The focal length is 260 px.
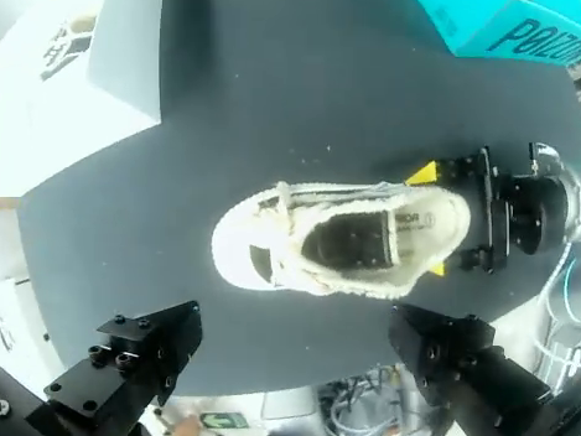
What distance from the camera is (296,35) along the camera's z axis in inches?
10.57

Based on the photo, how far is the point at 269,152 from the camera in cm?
27.8

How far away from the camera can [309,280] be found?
20.0 centimetres

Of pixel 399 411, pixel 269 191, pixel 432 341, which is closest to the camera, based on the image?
pixel 432 341

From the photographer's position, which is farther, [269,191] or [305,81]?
[305,81]

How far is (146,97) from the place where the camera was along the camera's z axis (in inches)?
9.58

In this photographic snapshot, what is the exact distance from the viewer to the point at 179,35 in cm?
27.1

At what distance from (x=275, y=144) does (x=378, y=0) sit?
26.8 centimetres

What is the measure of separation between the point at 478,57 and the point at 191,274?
499 millimetres

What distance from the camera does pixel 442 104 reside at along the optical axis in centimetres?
26.7

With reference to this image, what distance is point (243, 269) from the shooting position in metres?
0.232

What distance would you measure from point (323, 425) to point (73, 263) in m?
0.978

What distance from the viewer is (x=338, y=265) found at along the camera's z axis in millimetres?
203

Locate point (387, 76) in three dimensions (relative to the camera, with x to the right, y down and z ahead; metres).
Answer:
(0.116, -0.171, 0.268)

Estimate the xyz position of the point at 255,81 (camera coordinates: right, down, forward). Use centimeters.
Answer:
(-4.1, -15.9, 27.4)

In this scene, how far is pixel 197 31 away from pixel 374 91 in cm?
24.6

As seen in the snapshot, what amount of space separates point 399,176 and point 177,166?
0.254 m

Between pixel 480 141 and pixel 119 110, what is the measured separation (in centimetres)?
42.7

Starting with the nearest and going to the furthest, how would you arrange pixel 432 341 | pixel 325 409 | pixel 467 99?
pixel 432 341 → pixel 467 99 → pixel 325 409

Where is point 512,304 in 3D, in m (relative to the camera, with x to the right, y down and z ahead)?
(0.340, 0.134, 0.279)

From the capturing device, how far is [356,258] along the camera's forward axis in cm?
20.7

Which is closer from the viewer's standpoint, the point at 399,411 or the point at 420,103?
the point at 420,103

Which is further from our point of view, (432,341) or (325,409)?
(325,409)
